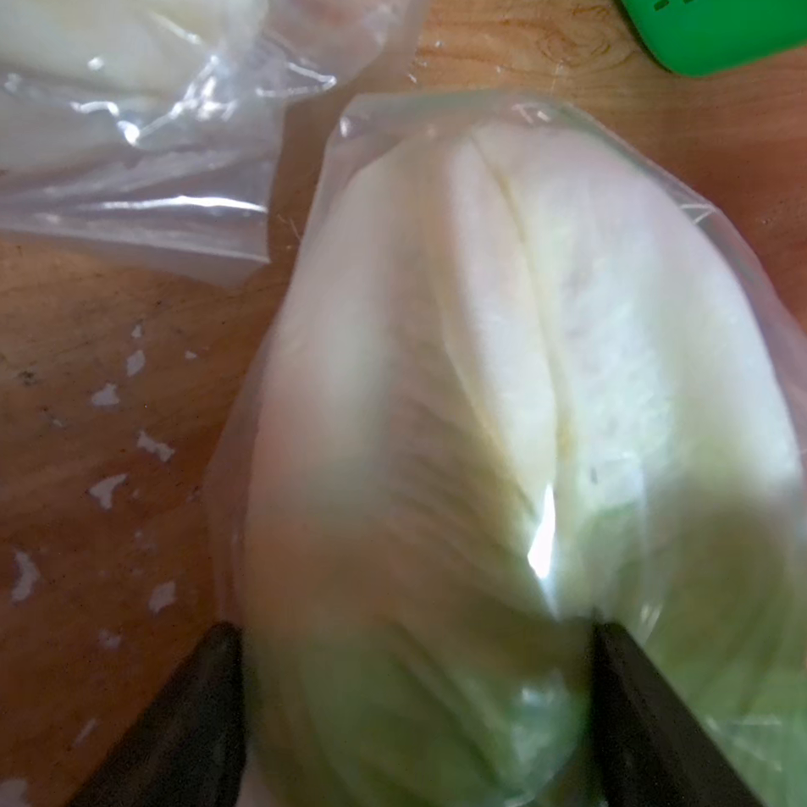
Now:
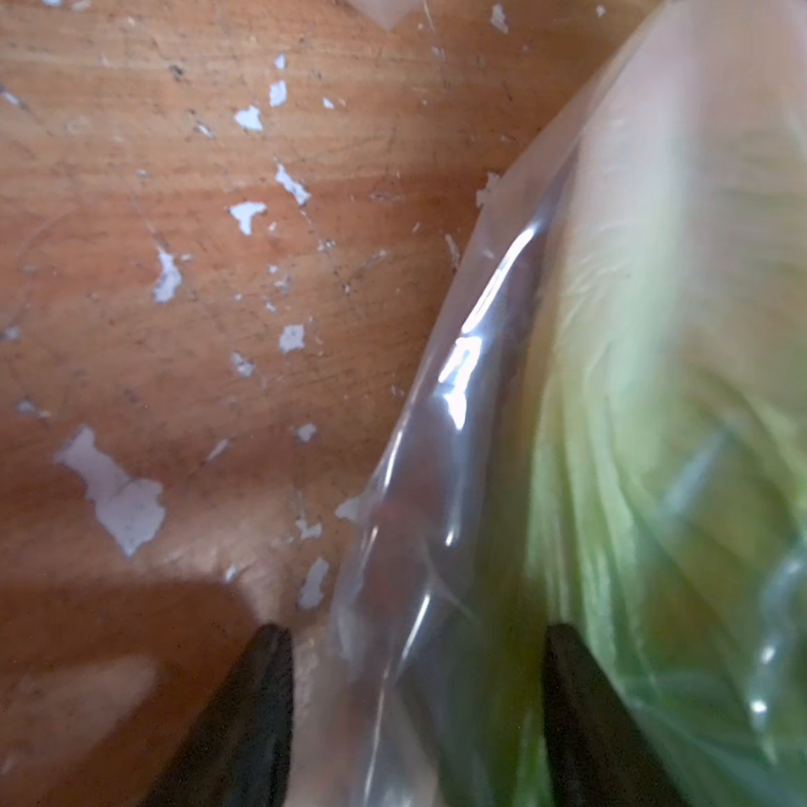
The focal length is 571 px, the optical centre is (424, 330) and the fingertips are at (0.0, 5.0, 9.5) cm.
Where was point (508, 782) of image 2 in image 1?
out of view
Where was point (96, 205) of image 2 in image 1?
out of view
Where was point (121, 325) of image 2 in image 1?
out of view
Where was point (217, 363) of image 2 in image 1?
[81, 644]
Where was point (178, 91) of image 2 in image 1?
[28, 394]
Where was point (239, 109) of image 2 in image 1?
[94, 391]
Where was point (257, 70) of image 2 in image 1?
[113, 348]
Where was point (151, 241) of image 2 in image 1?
[5, 546]
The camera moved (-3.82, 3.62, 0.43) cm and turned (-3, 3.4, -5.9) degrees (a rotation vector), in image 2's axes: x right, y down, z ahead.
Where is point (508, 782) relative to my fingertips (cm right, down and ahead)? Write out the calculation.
Match in image 1: out of view, so can't triangulate
Depth ≈ 9.6 cm
Right of the camera ≈ 1.4 cm
Down from the camera ≈ 7.1 cm
Offset = (right, down, depth) - fingertips = (1.4, 7.1, 9.6) - (0.0, 5.0, 9.5) = (1.4, 2.1, 0.1) cm
Between the fingers? no
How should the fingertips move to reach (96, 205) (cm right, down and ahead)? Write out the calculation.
Match in image 1: out of view, so can't triangulate
Depth ≈ 8.9 cm
Right of the camera = (x - centre x) * depth / focal length = (96 - 424) * 8.9 / 571 = -5.1 cm
Down from the camera = (y - centre y) * depth / focal length = (205 - 330) * 8.9 / 571 = -1.9 cm
Offset = (right, down, depth) - fingertips = (-5.1, -1.9, 8.9) - (0.0, 5.0, 9.5) = (-5.1, -6.9, -0.6) cm
Between the fingers? no
